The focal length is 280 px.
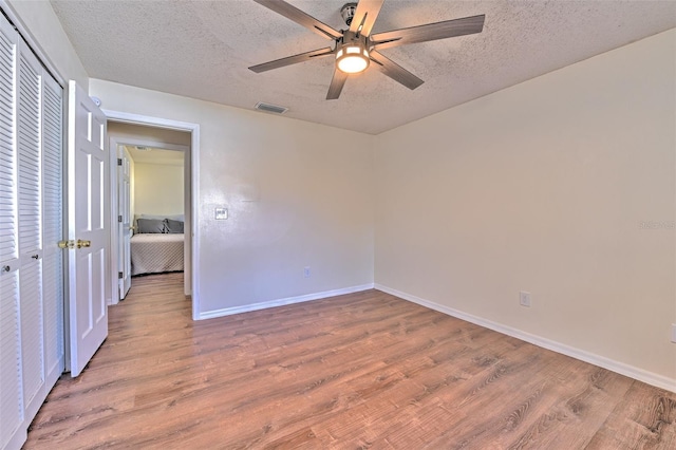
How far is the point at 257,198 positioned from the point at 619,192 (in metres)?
3.22

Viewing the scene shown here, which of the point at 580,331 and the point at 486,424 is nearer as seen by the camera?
the point at 486,424

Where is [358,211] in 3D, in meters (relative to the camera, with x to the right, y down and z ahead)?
(0.30, -0.19, 4.12)

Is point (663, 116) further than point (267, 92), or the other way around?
point (267, 92)

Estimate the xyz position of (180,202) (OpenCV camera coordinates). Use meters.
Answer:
(-4.05, -0.58, 7.26)

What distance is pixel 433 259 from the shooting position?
3.37 metres

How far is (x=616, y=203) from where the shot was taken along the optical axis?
2.03m

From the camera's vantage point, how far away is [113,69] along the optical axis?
2.31 meters

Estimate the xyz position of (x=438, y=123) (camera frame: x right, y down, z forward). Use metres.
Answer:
(1.16, -1.18, 3.27)

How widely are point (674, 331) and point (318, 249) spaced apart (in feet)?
10.2

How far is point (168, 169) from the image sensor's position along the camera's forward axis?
718cm

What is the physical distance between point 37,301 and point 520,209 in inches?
138

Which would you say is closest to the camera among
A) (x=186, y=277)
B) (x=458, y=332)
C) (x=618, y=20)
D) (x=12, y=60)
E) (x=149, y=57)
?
(x=12, y=60)

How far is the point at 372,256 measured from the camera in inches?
168

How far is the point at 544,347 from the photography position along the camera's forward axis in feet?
7.83

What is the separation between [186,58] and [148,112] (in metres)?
0.87

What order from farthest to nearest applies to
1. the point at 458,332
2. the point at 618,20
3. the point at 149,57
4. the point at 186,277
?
the point at 186,277 → the point at 458,332 → the point at 149,57 → the point at 618,20

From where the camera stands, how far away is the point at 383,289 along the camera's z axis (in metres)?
4.09

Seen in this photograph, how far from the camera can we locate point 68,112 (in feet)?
6.31

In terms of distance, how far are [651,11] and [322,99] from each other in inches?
92.0

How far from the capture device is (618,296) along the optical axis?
79.9 inches

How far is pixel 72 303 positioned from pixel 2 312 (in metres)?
0.66
